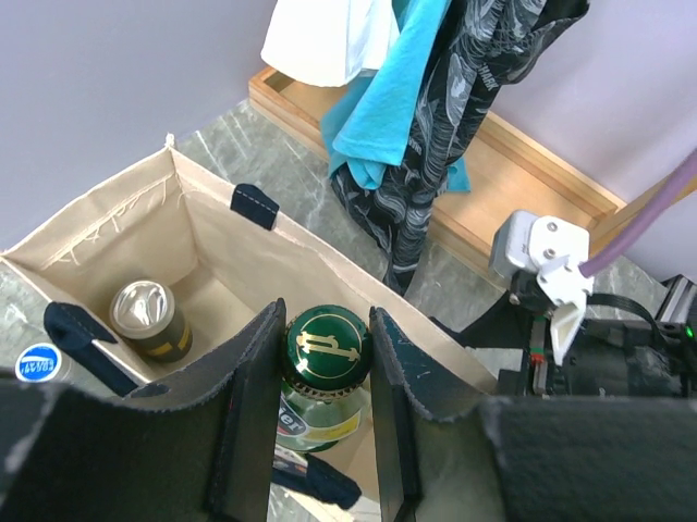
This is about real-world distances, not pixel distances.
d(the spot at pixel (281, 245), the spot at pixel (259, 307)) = 18 centimetres
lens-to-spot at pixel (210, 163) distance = 63 centimetres
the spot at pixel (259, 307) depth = 52 centimetres
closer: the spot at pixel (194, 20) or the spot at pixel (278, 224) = The spot at pixel (278, 224)
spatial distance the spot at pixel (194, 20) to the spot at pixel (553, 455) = 60 centimetres
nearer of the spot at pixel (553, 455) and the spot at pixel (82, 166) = The spot at pixel (553, 455)
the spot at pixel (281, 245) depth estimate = 36 centimetres
